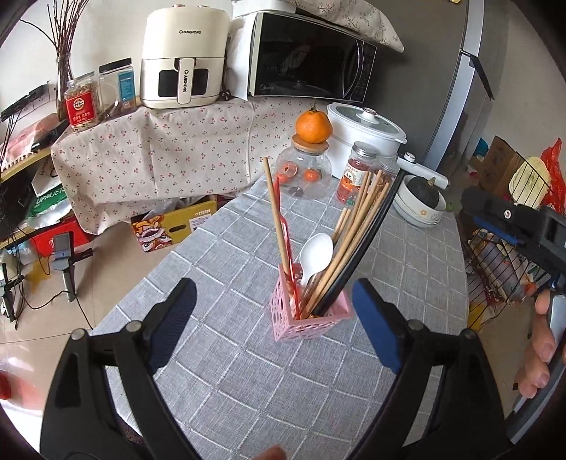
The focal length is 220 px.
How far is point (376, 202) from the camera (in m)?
0.21
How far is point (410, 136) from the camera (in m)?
0.70
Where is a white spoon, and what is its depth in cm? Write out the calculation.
Location: (315, 256)
Edges: (301, 248), (323, 270)
Span in pixels = sqrt((323 - 301)**2 + (270 - 248)**2) = 31 px
Actual span ~ 3.6 cm
Distance = focal length * actual span / span in pixels = 220 * 3.6 / 31 = 25.5 cm
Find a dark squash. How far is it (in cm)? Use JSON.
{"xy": [423, 189], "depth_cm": 43.8}
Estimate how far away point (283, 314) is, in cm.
23.0
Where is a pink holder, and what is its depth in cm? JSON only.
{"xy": [287, 328], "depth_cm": 21.9}
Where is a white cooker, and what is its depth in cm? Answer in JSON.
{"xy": [352, 123], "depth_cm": 44.7}
